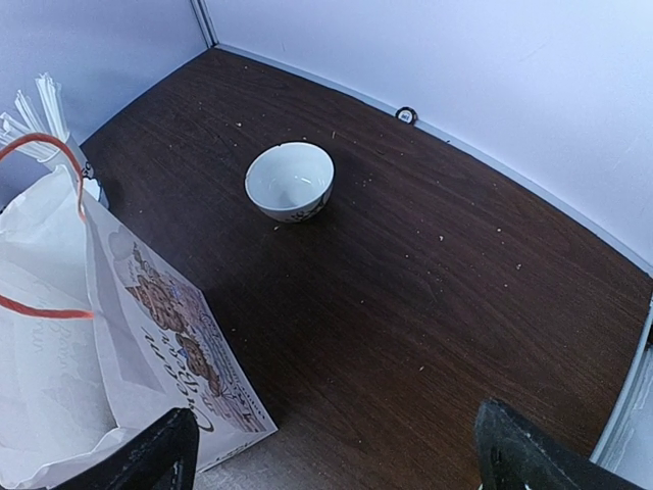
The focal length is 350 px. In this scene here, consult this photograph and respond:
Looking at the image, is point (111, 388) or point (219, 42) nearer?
point (111, 388)

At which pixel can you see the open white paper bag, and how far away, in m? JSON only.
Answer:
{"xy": [60, 347], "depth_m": 0.236}

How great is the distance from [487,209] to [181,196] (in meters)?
0.474

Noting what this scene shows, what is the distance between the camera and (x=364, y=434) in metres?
0.333

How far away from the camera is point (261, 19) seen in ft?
2.142

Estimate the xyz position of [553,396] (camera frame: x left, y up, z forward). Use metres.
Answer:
(-0.261, -0.181, 0.321)

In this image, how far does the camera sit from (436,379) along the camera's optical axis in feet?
1.165

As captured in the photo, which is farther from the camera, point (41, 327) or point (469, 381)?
point (469, 381)

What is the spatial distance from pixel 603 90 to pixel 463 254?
286mm

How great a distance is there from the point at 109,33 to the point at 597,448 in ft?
3.893

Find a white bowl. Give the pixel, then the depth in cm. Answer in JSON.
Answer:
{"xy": [291, 182], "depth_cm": 49.1}

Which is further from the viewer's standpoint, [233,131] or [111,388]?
[233,131]

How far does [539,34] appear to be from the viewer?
0.319 metres

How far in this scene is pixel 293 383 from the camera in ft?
1.212

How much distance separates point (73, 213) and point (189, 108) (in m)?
0.516

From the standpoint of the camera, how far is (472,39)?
1.287 feet

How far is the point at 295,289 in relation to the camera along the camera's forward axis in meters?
0.428

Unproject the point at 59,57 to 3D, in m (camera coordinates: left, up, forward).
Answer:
(0.627, 0.426, 0.545)

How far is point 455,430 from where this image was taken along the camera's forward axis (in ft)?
1.059
